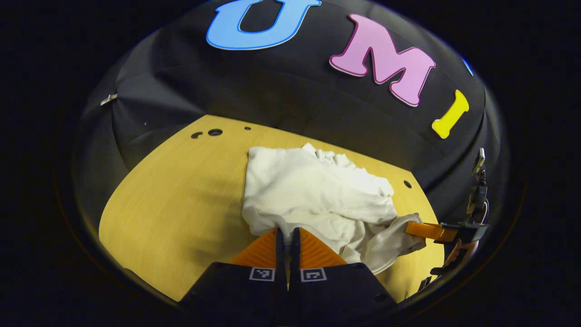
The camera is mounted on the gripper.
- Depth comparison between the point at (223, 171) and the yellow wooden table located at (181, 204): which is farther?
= point at (223, 171)
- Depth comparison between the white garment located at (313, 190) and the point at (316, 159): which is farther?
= point at (316, 159)
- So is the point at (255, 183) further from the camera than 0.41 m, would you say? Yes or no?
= no
